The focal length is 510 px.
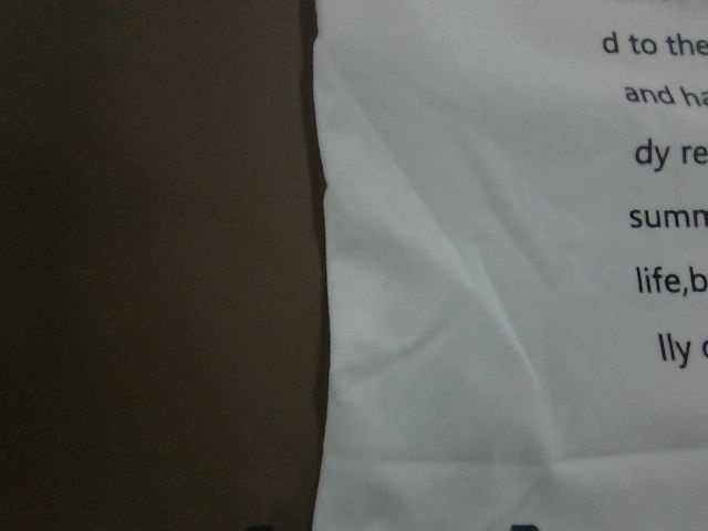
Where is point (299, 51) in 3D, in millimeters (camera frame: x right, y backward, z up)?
(-19, -175, 74)

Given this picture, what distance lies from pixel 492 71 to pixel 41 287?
16.2 centimetres

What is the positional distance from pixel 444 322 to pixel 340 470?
5.5cm

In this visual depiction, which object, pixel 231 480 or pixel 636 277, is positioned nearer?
pixel 231 480

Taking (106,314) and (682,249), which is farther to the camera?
(682,249)

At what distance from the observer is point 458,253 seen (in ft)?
0.55

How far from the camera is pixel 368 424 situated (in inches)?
6.08

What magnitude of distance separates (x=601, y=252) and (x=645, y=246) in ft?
0.05

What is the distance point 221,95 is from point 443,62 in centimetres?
7.6

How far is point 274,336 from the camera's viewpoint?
0.16 meters

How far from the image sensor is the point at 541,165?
0.18 meters

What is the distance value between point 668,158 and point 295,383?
150 millimetres

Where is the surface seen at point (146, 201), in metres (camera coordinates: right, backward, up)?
(-0.065, -0.160, 0.021)

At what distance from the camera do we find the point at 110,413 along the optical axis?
148 millimetres

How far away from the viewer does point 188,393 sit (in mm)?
152

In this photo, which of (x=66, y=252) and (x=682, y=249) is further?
(x=682, y=249)

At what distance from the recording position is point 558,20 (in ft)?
0.61

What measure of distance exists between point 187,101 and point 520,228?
11.7cm

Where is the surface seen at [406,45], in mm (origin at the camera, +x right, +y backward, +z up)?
(18, -177, 77)

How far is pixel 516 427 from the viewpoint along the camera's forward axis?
0.16 meters

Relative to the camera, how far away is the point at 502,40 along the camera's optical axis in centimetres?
18.2
